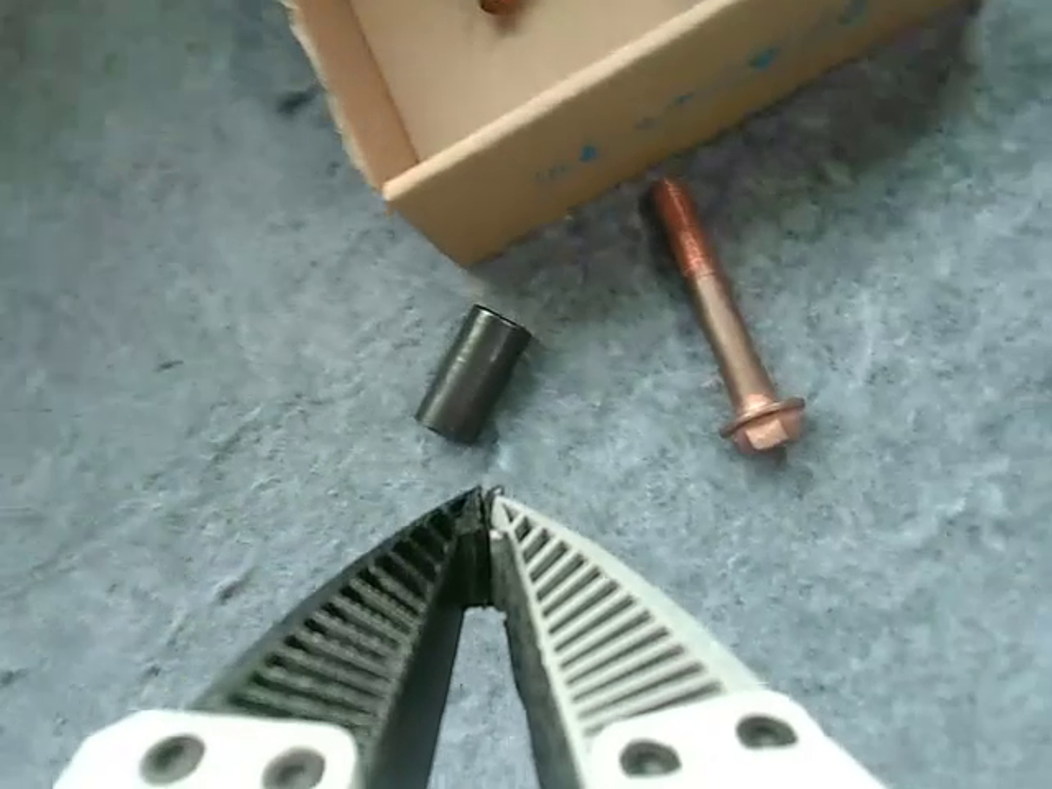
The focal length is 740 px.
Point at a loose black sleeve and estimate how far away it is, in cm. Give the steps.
Position in the image: (474, 373)
Edge pixels: (441, 434), (504, 317)
Size in pixels = sqrt((504 - 441)^2 + (434 - 317)^2) = 133 px
Actual size: about 3.4 cm
Distance = focal length * actual size / size in pixels = 740 * 3.4 / 133 = 18.9 cm
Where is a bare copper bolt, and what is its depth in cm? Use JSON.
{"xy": [720, 321], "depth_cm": 18.0}
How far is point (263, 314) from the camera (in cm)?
22.7
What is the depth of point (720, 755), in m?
0.070
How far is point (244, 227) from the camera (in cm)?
23.4
